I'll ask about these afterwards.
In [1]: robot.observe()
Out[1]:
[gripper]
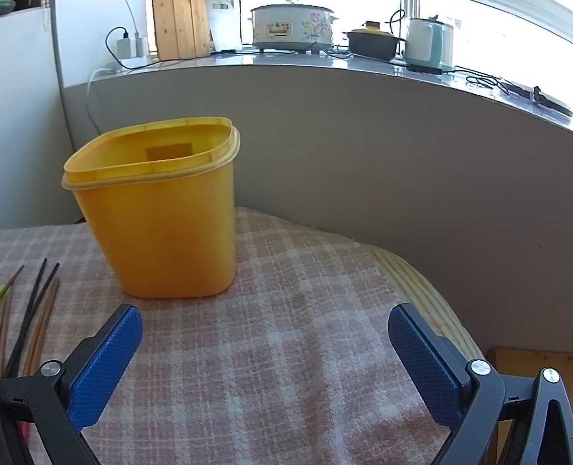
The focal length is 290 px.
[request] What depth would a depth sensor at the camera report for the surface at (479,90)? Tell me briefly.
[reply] It's roughly 30.0 centimeters from the lens.
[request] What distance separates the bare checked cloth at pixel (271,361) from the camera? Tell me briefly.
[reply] 20.6 centimeters or so.
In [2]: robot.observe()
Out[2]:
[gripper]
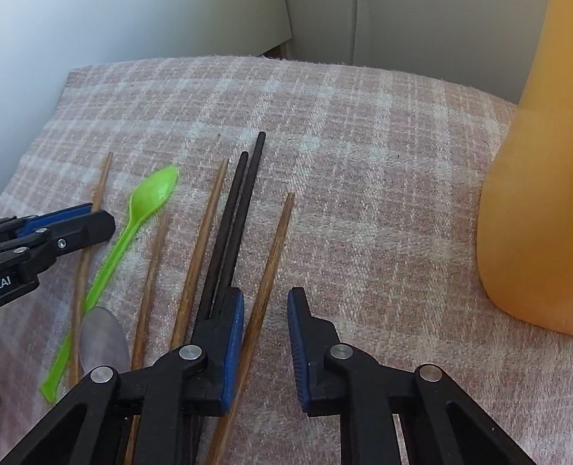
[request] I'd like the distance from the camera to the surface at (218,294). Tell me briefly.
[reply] Approximately 13.0 centimeters.
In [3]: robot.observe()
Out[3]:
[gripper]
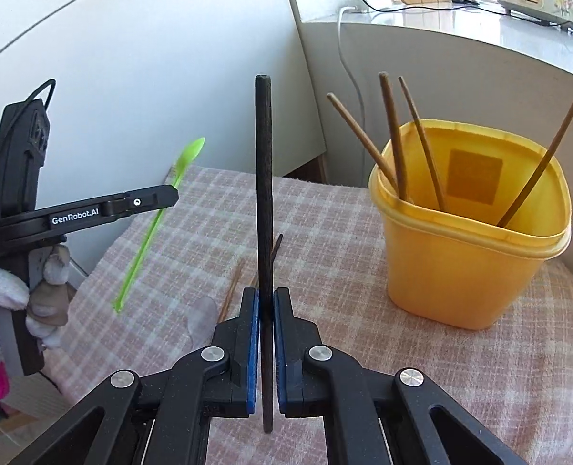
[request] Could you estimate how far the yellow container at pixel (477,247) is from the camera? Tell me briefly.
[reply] 13.8 centimeters, roughly.
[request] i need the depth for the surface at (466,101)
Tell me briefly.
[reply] 28.9 centimeters from the camera.
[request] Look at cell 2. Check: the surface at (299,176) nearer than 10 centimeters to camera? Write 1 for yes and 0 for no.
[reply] 0
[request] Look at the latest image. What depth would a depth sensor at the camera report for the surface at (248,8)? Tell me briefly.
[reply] 39.7 centimeters or so.
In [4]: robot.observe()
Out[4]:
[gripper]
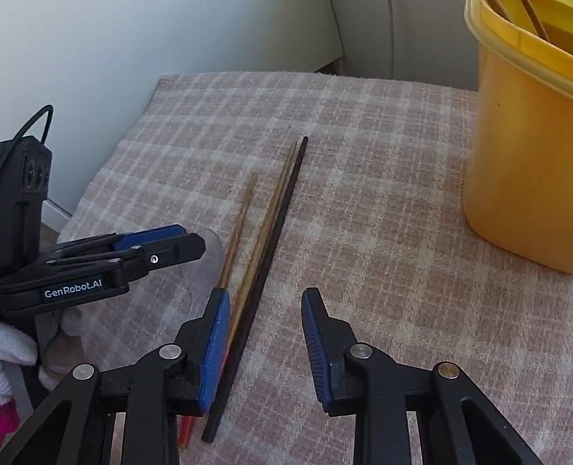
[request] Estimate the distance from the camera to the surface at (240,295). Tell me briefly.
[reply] Depth: 19.1 centimeters.
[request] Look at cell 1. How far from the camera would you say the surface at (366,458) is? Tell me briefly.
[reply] About 13.4 centimeters.
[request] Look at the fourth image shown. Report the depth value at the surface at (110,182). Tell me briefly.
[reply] It's roughly 30.2 centimeters from the lens.
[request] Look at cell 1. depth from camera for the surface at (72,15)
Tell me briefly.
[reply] Maybe 36.0 centimeters.
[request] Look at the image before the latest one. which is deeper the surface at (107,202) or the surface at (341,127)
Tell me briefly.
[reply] The surface at (341,127) is more distant.
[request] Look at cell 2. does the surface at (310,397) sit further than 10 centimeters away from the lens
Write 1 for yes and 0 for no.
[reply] 0
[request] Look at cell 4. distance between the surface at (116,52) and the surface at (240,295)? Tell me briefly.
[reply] ~36.7 centimeters
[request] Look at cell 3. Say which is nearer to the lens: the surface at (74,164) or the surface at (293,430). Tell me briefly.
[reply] The surface at (293,430), by the look of it.
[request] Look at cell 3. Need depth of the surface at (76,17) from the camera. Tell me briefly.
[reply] Depth: 25.7 centimeters.
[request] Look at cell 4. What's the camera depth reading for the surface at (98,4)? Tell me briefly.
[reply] Roughly 23.1 centimeters.
